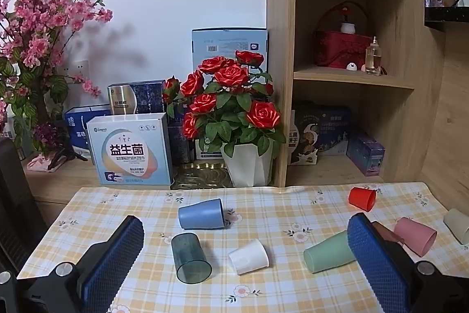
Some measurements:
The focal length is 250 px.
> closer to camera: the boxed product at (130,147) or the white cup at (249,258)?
Pretty sure it's the white cup.
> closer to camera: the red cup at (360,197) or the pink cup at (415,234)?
Pretty sure it's the pink cup.
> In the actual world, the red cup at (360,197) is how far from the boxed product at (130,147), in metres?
roughly 0.726 m
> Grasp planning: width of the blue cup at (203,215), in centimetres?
Somewhere near 6.5 cm.
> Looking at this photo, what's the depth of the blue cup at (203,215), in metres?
I'd say 0.574 m.
